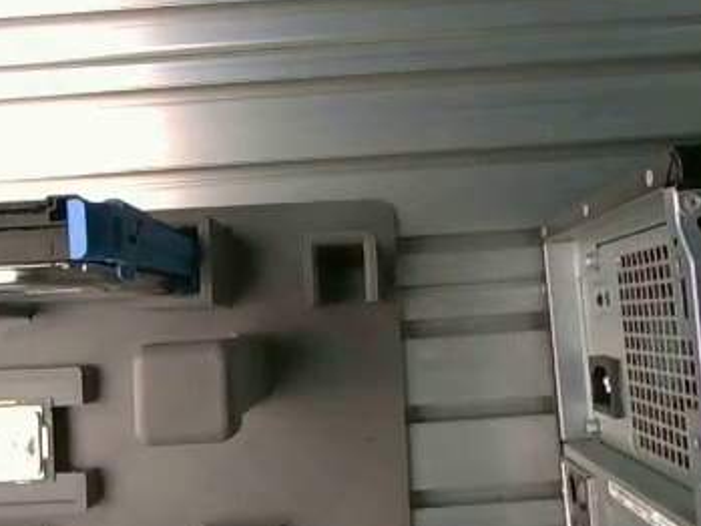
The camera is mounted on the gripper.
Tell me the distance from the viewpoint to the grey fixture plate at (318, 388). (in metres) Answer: 0.368 m
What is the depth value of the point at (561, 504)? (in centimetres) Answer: 36.5 cm
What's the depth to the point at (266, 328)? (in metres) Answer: 0.369 m
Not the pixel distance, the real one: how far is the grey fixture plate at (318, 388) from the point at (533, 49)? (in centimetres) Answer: 19.1 cm
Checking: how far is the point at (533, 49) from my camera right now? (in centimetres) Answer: 38.0 cm
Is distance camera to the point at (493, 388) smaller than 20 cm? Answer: no
